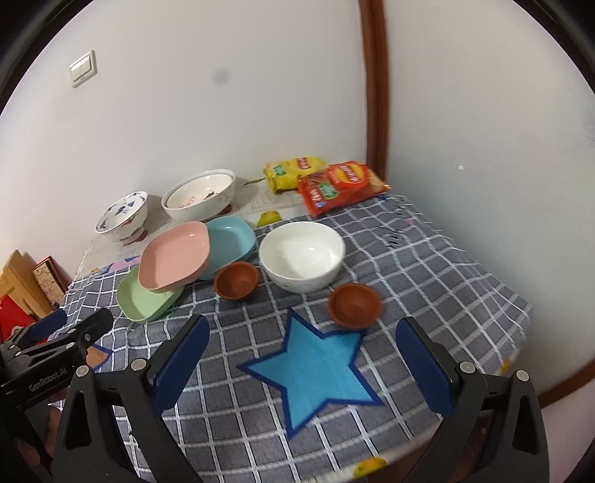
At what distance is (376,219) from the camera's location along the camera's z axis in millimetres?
456

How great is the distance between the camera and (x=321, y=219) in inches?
18.60

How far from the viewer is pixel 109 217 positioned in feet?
1.573

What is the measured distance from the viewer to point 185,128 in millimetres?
487

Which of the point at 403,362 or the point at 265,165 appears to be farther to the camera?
the point at 265,165

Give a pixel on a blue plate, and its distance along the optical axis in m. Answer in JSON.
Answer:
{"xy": [230, 241], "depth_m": 0.438}

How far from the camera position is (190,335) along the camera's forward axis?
87mm

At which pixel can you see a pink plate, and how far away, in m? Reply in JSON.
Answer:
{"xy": [175, 256], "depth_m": 0.371}

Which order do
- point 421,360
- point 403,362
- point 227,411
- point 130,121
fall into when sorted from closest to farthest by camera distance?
1. point 421,360
2. point 227,411
3. point 403,362
4. point 130,121

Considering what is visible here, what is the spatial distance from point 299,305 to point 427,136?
20.05 inches

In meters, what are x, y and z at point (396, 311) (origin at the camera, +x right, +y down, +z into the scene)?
(0.133, 0.082, 0.299)

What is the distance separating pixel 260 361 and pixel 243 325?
0.061m

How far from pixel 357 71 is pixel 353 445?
828mm

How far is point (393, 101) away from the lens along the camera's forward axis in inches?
20.38

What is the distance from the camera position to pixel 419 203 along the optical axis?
0.593 metres

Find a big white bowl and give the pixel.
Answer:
(200, 195)

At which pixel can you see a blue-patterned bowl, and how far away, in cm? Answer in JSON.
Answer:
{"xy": [122, 216], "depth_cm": 51.3}

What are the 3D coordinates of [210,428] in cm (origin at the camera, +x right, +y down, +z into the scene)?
(-11.0, 20.9, 19.7)

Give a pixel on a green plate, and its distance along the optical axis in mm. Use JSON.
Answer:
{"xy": [145, 298], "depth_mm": 345}

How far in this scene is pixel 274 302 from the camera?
31.2 cm

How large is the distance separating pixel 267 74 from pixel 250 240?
1.490ft

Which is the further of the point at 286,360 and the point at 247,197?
the point at 247,197
